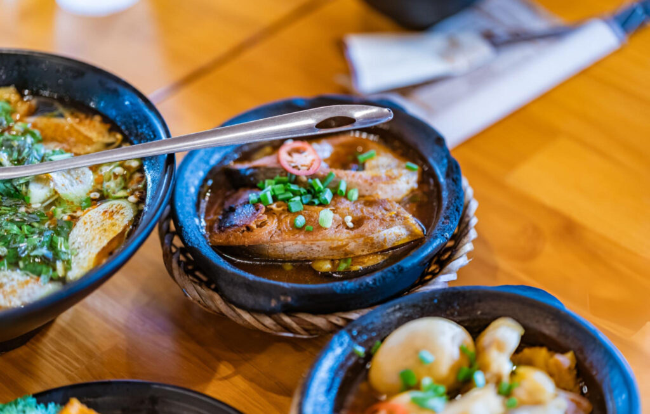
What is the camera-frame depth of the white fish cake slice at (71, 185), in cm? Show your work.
Edge pixels: (52, 182), (94, 182)
True size parallel to the image plane ≈ 2.3 cm
Apparent size = 94 - 52 = 42 px
Focal length ≈ 1250 px
Depth = focal length · true size / apparent size = 1250 · 2.3 / 42 = 68.5 cm
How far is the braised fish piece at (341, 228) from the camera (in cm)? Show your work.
Edge pixels: (207, 238), (421, 223)
True size parallel to the image plane ≈ 11.5 cm
Apparent size = √((421 - 207)² + (238 - 223)²) = 215 px
Depth = focal length · true size / apparent size = 1250 · 11.5 / 215 = 66.9 cm
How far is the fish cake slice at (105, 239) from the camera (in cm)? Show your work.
Edge pixels: (136, 208), (66, 280)
True size parallel to the image plane ≈ 5.3 cm
Apparent size = √((136 - 66)² + (280 - 208)²) = 100 px
Depth = focal length · true size / apparent size = 1250 · 5.3 / 100 = 66.2 cm
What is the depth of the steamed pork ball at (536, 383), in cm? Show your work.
Edge pixels: (511, 392), (556, 392)
True size parallel to the image plane ≈ 2.1 cm
Apparent size = 556 - 511 = 45 px
Depth = focal length · true size / apparent size = 1250 · 2.1 / 45 = 58.3 cm
